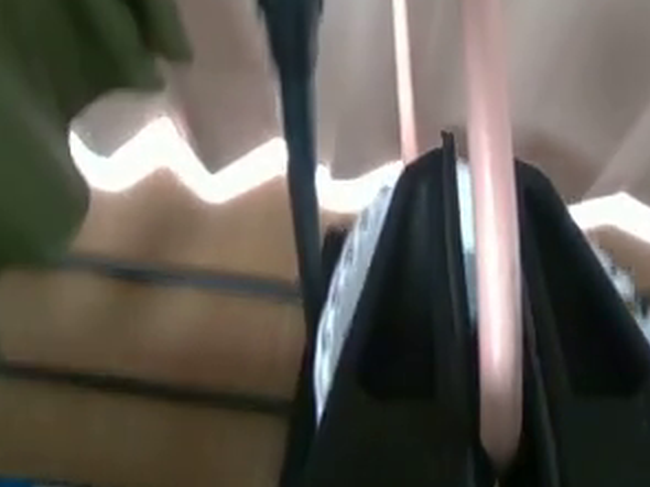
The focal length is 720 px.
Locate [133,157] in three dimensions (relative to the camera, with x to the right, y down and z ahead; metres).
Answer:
(-0.278, -0.128, 1.093)

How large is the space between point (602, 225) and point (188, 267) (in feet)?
2.055

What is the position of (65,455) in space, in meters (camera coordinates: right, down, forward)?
(-0.330, 0.271, 0.984)

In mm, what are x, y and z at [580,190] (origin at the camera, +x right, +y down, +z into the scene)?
(395, -82, 1068)

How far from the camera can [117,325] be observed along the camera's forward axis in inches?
40.65

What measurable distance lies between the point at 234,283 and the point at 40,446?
0.318m

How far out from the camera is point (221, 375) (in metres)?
1.015

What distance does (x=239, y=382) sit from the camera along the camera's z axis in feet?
3.325

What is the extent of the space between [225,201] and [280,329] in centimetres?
20.7

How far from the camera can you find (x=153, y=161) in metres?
1.092

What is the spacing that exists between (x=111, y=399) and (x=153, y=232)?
0.774ft

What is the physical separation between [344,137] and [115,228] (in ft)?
1.159

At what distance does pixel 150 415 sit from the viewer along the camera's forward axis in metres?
0.998

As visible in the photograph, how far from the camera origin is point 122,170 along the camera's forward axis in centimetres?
108.9

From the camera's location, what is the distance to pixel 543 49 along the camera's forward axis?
80.4 centimetres

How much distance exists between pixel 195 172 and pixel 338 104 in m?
0.262

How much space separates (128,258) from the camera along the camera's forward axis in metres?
1.061

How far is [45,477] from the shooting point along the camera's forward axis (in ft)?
3.200
